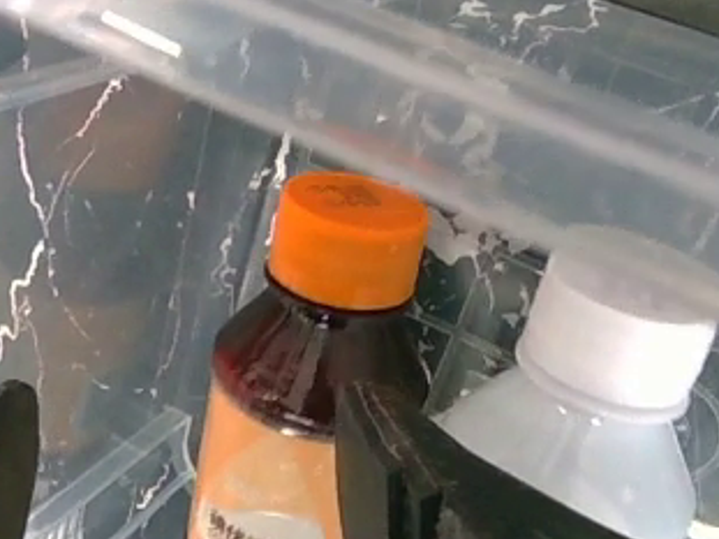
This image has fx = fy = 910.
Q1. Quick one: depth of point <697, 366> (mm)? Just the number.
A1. 158

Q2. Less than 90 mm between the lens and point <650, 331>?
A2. No.

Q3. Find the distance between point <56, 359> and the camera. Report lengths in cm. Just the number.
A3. 25.5

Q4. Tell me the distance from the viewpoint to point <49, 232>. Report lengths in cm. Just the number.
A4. 24.0

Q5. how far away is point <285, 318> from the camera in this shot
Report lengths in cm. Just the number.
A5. 16.8

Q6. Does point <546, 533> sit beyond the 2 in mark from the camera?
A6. Yes.

